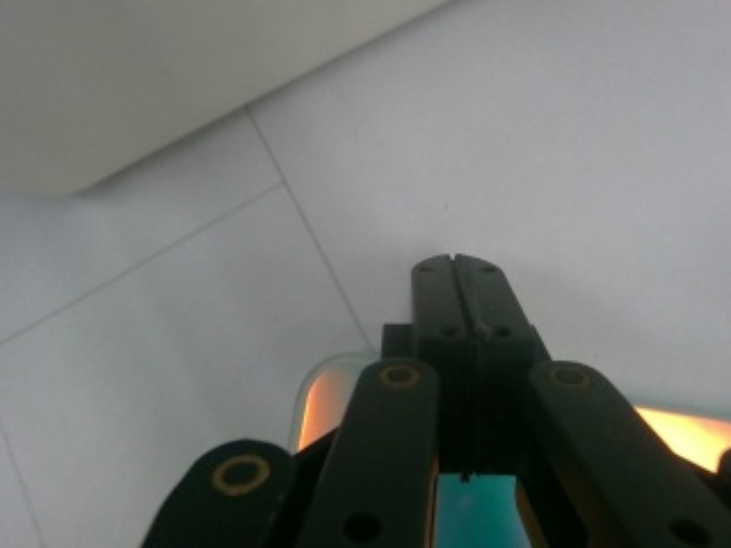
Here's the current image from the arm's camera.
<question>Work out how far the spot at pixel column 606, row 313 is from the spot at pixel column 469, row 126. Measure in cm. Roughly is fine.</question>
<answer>As the crow flies, the spot at pixel column 606, row 313 to the spot at pixel column 469, row 126 is 6 cm.</answer>
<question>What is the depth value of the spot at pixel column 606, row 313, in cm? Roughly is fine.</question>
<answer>The depth of the spot at pixel column 606, row 313 is 11 cm.</answer>
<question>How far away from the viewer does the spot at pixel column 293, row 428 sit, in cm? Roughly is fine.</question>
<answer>The depth of the spot at pixel column 293, row 428 is 11 cm.</answer>
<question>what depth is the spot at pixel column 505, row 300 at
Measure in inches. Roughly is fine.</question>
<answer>Measured from the camera, the spot at pixel column 505, row 300 is 3 in away.</answer>
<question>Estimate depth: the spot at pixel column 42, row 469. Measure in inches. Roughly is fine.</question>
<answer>The camera is separated from the spot at pixel column 42, row 469 by 5 in.</answer>
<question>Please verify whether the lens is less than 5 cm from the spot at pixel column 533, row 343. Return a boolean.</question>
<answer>false</answer>
